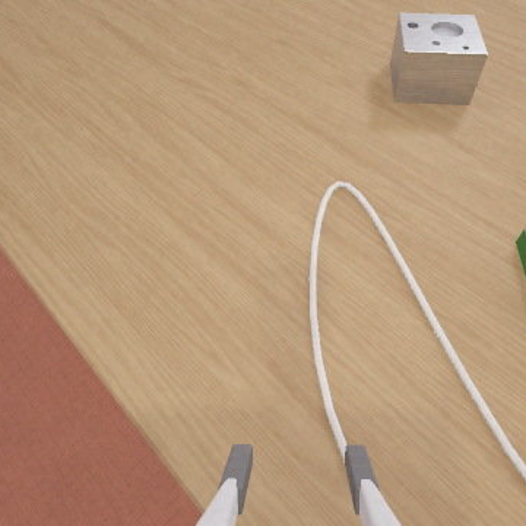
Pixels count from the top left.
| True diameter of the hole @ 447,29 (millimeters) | 26 |
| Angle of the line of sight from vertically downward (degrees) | 36 |
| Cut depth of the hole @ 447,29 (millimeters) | 5 |
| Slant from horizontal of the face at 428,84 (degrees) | 90 |
